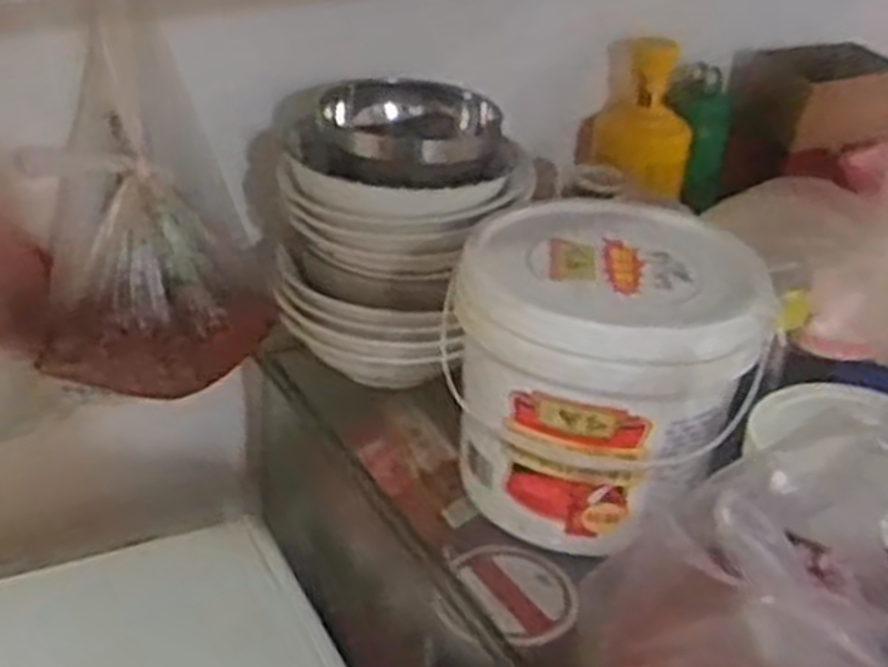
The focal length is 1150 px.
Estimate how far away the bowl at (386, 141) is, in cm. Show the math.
Opposite edges: (293, 125), (508, 142)
Actual size ≈ 16.3 cm
Apparent size = √((508 − 293)² + (142 − 125)²) = 216 px
Depth = focal length × actual size / apparent size = 1150 × 16.3 / 216 = 86.8 cm
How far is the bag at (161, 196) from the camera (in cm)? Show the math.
Opposite edges: (88, 0), (241, 366)
Actual size ≈ 29.7 cm
Apparent size = √((241 − 88)² + (366 − 0)²) = 397 px
Depth = focal length × actual size / apparent size = 1150 × 29.7 / 397 = 86.0 cm
